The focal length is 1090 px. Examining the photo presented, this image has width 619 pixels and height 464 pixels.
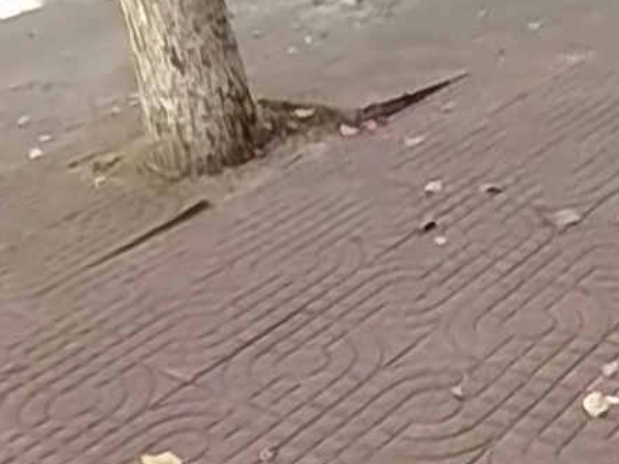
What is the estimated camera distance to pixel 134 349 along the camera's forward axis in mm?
1881

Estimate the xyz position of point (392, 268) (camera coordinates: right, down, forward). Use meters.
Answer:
(0.159, 0.070, 2.074)

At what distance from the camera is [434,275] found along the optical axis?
2.019m

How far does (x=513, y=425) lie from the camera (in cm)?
149.8

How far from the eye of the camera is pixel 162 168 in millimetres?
2840

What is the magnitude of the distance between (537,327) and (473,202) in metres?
0.616

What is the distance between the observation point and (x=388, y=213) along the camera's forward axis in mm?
2341

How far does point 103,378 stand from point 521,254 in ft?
2.594

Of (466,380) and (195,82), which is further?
(195,82)

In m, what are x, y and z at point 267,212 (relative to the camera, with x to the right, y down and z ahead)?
(-0.094, -0.044, 2.423)

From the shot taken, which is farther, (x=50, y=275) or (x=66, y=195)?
(x=66, y=195)

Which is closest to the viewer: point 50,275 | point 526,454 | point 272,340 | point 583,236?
point 526,454

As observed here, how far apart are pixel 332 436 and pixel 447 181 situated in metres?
1.060

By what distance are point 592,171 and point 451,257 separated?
1.703 ft

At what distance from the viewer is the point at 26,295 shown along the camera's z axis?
7.252 feet

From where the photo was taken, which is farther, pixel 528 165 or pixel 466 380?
pixel 528 165

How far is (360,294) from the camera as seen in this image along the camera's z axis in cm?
200.5

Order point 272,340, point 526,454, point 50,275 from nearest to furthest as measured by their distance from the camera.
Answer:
point 526,454 < point 272,340 < point 50,275

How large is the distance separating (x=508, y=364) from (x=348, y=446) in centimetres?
31.3

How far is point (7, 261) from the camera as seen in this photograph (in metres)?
2.380

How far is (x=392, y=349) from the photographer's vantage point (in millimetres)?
1748

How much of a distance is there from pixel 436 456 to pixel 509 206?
0.900 meters

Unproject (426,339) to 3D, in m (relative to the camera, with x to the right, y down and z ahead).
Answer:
(0.193, 0.177, 1.786)
